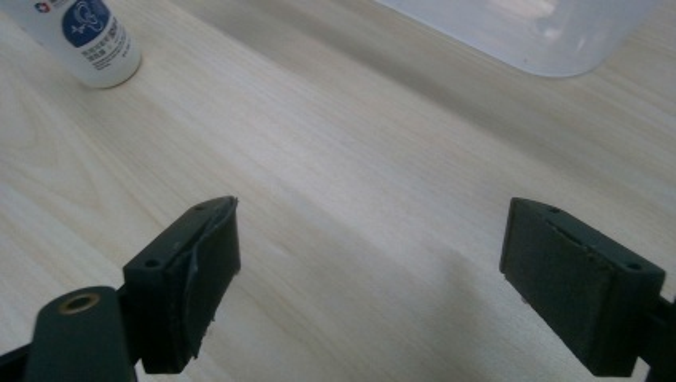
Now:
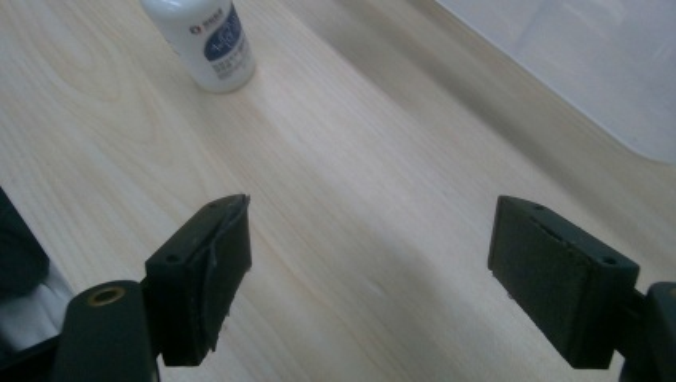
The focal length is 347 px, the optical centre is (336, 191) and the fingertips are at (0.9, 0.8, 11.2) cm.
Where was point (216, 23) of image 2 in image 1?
[67, 1]
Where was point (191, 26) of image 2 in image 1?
[36, 3]
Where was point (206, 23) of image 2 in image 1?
[54, 0]
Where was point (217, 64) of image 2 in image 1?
[87, 50]
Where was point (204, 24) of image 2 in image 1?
[52, 1]
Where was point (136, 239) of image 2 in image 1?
[17, 248]
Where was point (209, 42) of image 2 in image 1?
[66, 23]
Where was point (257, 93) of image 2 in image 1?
[144, 82]
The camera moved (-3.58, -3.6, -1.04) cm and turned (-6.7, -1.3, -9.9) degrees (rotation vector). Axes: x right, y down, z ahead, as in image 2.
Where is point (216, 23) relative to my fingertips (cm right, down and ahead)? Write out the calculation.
Match in image 1: (67, 1)
Lens distortion: small
Without the rotation = (67, 1) rotated by (6.7, 1.3, 9.9) degrees = (100, -99)
Parallax in y = -99 − 23 = -122 px
Pixels from centre = -99 − 191 = -290 px
Depth = (focal length × move down − pixels from centre × move ahead) ÷ parallax = (347 × (-3.6) − (-290) × (-1.04)) ÷ (-122) = (-1249.2 − 301.6) ÷ (-122) = -1550.8 ÷ (-122) = 12.7 cm
Right of the camera = (x − centre x) × depth ÷ focal length = (216 − 336) × 12.7 ÷ 347 = -4.4 cm
Down from the camera = (y − centre y) × depth ÷ focal length = (23 − 191) × 12.7 ÷ 347 = -6.1 cm
Offset = (right, down, depth) − fingertips = (-4.4, -6.1, 12.7) − (0.9, 0.8, 11.2) = (-5.3, -6.9, 1.5) cm
Would closing now pinch that exact spot? no
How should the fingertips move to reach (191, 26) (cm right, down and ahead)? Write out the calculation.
Match in image 1: (36, 3)
Lens distortion: small
Without the rotation = (36, 3) rotated by (6.7, 1.3, 9.9) degrees = (68, -102)
Parallax in y = -102 − 26 = -128 px
Pixels from centre = -102 − 191 = -293 px
Depth = (focal length × move down − pixels from centre × move ahead) ÷ parallax = (347 × (-3.6) − (-293) × (-1.04)) ÷ (-128) = (-1249.2 − 304.72) ÷ (-128) = -1553.92 ÷ (-128) = 12.1 cm
Right of the camera = (x − centre x) × depth ÷ focal length = (191 − 336) × 12.1 ÷ 347 = -5.1 cm
Down from the camera = (y − centre y) × depth ÷ focal length = (26 − 191) × 12.1 ÷ 347 = -5.8 cm
Offset = (right, down, depth) − fingertips = (-5.1, -5.8, 12.1) − (0.9, 0.8, 11.2) = (-6.0, -6.6, 0.9) cm
Would closing now pinch that exact spot? no
